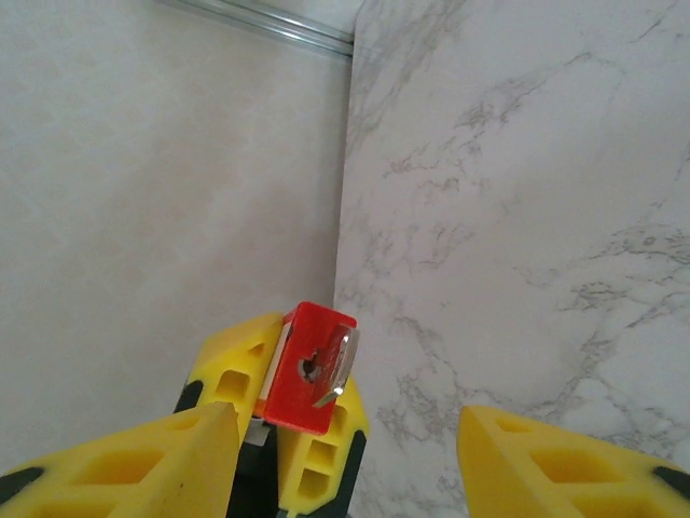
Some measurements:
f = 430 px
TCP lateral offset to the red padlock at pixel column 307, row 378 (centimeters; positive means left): +1.3
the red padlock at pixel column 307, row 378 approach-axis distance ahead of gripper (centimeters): 3.6
